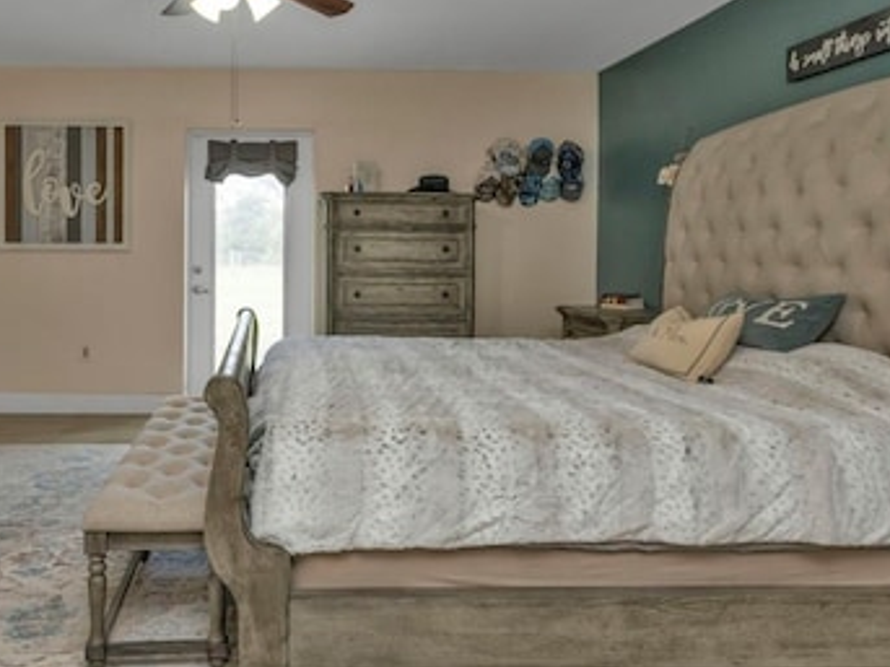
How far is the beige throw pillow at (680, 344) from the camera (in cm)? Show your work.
Opposite edges: (634, 342), (736, 345)
Actual size ~ 35.5 cm
Size in the image = sqrt((736 - 634)**2 + (345 - 342)**2) = 102 px
Focal length ~ 760 px
Depth = focal length * actual size / size in the image = 760 * 35.5 / 102 = 264.5 cm
